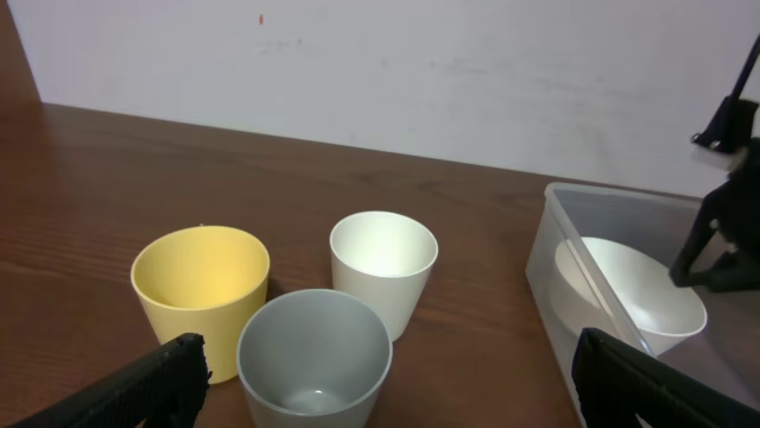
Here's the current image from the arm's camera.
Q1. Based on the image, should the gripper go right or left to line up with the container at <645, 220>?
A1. right

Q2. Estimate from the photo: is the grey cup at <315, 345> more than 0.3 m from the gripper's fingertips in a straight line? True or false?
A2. False

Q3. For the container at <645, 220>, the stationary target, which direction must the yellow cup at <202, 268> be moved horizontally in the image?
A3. right

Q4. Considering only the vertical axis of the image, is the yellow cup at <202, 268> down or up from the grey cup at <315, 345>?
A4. up

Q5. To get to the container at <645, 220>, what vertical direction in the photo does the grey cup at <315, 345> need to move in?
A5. up

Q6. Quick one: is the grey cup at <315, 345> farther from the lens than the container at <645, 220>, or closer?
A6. closer

